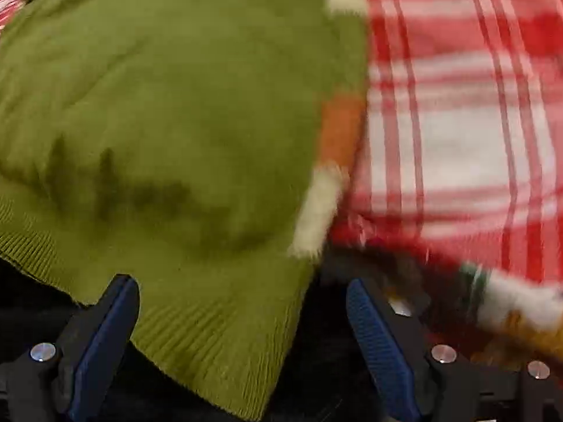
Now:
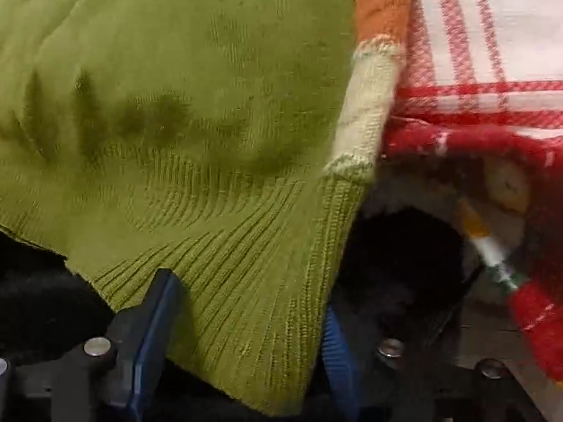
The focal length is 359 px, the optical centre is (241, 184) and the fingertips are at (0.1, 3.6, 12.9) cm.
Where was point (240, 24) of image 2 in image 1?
[234, 132]
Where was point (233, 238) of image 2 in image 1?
[218, 290]
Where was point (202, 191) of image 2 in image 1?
[195, 256]
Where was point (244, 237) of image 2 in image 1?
[226, 290]
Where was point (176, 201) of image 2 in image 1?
[174, 261]
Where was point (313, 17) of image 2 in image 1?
[288, 136]
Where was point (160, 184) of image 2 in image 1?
[161, 246]
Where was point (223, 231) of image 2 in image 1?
[211, 285]
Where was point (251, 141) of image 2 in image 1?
[235, 224]
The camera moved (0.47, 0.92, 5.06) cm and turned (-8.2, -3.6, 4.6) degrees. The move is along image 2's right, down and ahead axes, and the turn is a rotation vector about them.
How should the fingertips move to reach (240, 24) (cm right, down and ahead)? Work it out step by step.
In image 1: (234, 132)
Lens distortion: too large to triangulate
Depth by eye ≈ 13.0 cm
Right of the camera ≈ 0.0 cm
Down from the camera ≈ -6.3 cm
Offset = (right, down, depth) - fingertips = (0.0, -6.3, 13.0) - (0.1, 3.6, 12.9) = (-0.1, -9.9, 0.1) cm
Between the fingers? no
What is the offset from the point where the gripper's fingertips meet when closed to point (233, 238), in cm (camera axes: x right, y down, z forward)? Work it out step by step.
In image 1: (218, 290)
Lens distortion: too large to triangulate
Depth by eye ≈ 11.3 cm
Right of the camera = (x - centre x) × depth / focal length = (233 - 241) × 11.3 / 359 = -0.3 cm
Down from the camera = (y - centre y) × depth / focal length = (238 - 184) × 11.3 / 359 = 1.7 cm
Offset = (right, down, depth) - fingertips = (-0.3, 1.7, 11.3) - (0.1, 3.6, 12.9) = (-0.4, -1.9, -1.6) cm
Between the fingers? no
